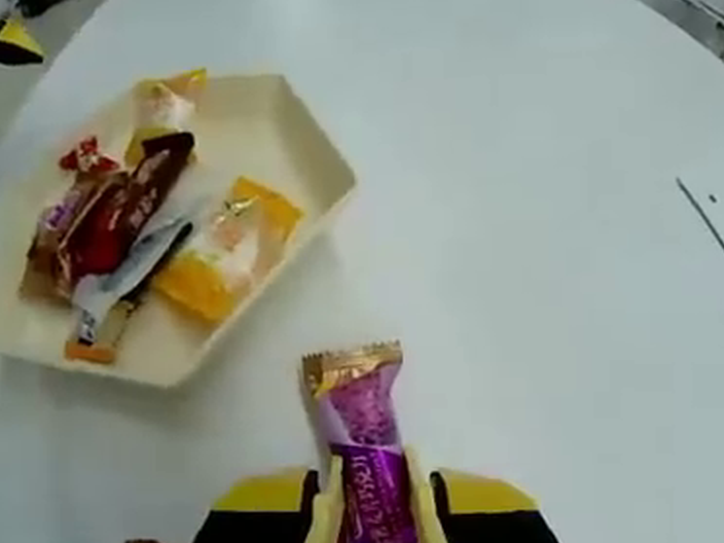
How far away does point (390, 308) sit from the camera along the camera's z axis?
0.598ft

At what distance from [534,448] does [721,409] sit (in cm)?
12.4

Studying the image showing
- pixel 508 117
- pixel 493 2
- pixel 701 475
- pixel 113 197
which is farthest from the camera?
pixel 493 2

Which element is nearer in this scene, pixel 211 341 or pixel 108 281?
pixel 211 341

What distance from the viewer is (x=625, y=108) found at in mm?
312

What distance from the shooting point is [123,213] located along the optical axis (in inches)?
7.17

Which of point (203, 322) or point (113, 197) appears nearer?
point (203, 322)

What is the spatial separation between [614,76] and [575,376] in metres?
0.370

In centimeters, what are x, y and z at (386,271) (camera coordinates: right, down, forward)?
(1.1, 0.0, 19.4)

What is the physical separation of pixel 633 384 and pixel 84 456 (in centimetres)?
25.4

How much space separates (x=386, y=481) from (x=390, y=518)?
0.51 inches

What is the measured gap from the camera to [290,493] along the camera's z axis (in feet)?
0.284

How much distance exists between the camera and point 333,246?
20.1cm

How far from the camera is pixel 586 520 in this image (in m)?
0.127

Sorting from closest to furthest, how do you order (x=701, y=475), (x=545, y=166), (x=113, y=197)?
(x=701, y=475) < (x=113, y=197) < (x=545, y=166)

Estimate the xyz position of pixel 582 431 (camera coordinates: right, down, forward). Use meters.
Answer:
(0.095, 0.068, 0.150)

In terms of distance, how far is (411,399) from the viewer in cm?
15.9

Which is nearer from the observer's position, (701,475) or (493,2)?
(701,475)

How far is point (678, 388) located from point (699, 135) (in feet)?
1.057

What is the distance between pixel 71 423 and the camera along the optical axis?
0.143 meters

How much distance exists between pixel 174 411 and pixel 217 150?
155 mm

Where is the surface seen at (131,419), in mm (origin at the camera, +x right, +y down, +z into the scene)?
(-99, 62, 148)

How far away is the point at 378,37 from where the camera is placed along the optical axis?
0.347 metres
